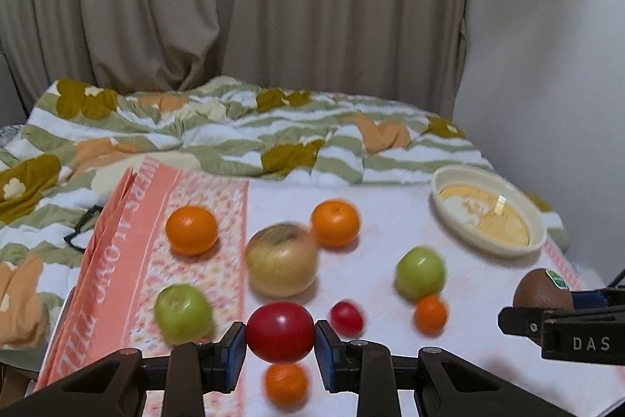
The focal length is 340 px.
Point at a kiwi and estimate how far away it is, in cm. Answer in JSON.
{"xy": [541, 288], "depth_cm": 17.0}
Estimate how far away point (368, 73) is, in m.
1.381
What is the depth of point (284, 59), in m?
1.334
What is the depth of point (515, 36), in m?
0.806
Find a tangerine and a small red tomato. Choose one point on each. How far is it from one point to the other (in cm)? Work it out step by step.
Tangerine: at (190, 227), depth: about 34.6 cm
Small red tomato: at (347, 320), depth: about 29.3 cm
Offset across the image: about 17.8 cm
Depth offset = 34.6 - 29.3 = 5.3 cm
Total distance = sqrt(offset across the image^2 + depth offset^2) = sqrt(17.8^2 + 5.3^2) = 18.6 cm
